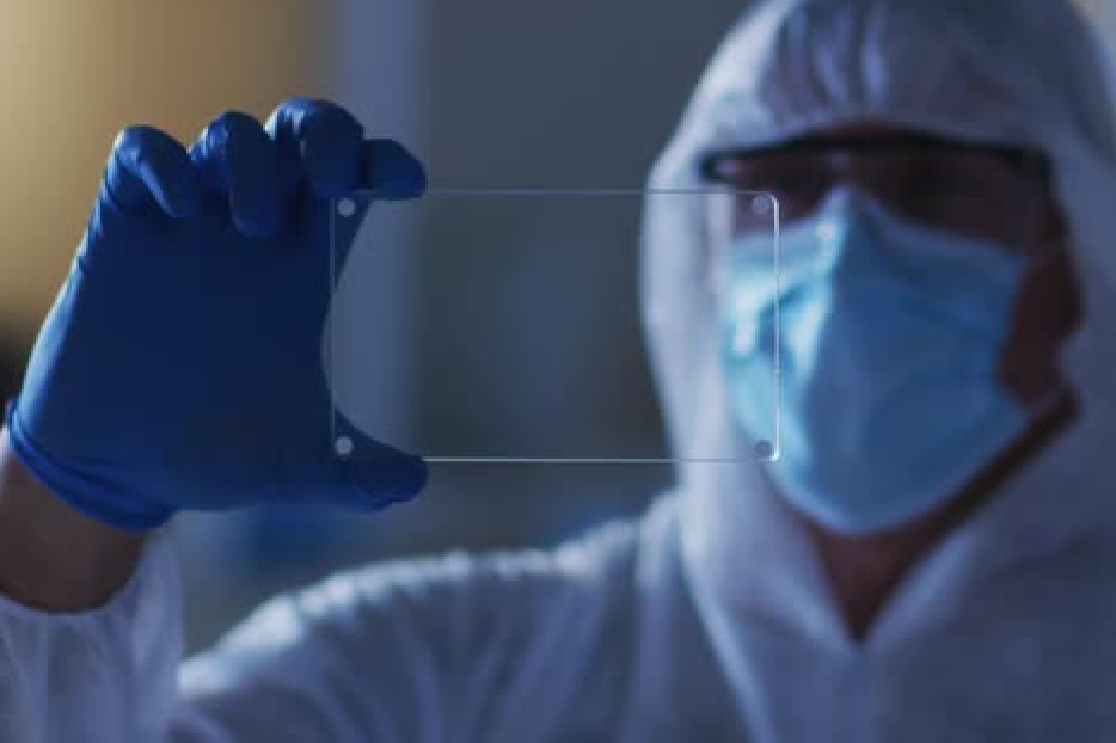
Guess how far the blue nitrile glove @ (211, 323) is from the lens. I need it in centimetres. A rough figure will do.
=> It's 67 centimetres away.
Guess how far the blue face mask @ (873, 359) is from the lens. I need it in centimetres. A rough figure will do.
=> It's 80 centimetres away.
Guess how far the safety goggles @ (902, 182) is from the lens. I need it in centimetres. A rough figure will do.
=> It's 83 centimetres away.
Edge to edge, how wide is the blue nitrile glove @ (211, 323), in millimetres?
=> Just about 128 millimetres.
